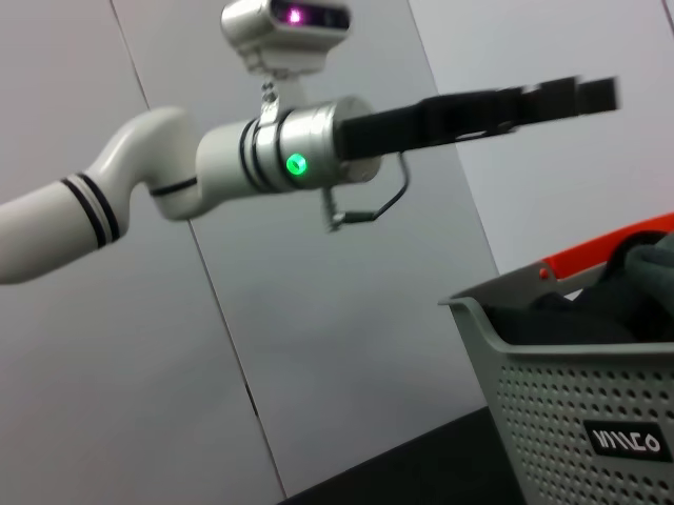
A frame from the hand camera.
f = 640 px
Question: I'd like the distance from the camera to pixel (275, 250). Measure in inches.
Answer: 31.6 in.

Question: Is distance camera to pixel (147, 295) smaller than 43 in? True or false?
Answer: True.

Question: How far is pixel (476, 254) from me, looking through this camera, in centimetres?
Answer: 90.1 cm.

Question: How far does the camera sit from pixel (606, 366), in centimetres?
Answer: 34.8 cm.

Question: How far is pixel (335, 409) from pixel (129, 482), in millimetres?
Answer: 252 mm.

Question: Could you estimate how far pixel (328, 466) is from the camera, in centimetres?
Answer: 79.5 cm.

